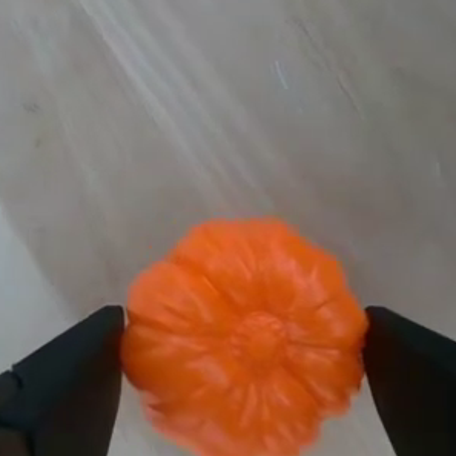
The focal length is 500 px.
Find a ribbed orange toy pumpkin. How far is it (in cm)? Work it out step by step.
Position in the image: (243, 340)
Edges: (155, 427), (332, 256)
Size in pixels = √((332 − 155)² + (427 − 256)²) = 246 px
Real size ≈ 5.0 cm
Distance = focal length × real size ÷ size in pixels = 500 × 5.0 ÷ 246 = 10.2 cm
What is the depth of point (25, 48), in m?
0.135
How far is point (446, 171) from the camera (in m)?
0.130
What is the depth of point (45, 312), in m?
0.138
